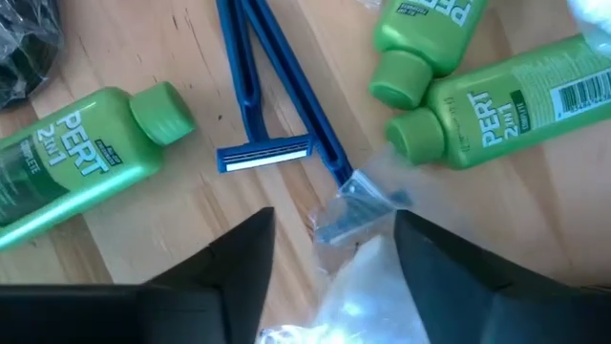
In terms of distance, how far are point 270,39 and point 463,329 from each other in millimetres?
131

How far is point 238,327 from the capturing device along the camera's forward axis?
0.223 ft

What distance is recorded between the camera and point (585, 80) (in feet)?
0.412

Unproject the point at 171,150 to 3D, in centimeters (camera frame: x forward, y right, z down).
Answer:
(14.1, -6.2, -1.1)

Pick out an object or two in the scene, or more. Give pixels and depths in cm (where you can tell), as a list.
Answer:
- clear plastic wrapper (358, 277)
- green bottle (82, 163): 11.6 cm

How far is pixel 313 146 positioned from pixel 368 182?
29 mm

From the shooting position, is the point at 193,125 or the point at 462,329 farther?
the point at 193,125

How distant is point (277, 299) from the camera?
14.1 centimetres

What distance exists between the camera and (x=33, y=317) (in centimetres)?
3.4

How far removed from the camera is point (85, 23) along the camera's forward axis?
5.58 inches

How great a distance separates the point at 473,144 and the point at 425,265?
67mm

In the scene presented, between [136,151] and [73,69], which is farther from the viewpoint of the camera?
[73,69]

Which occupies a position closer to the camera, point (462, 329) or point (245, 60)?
point (462, 329)

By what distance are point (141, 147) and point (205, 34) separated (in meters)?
0.062

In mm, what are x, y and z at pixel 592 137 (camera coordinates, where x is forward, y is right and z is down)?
(149, 139, -19)

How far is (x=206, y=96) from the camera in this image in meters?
0.143

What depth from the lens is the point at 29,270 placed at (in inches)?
5.37

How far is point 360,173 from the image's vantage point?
0.459ft
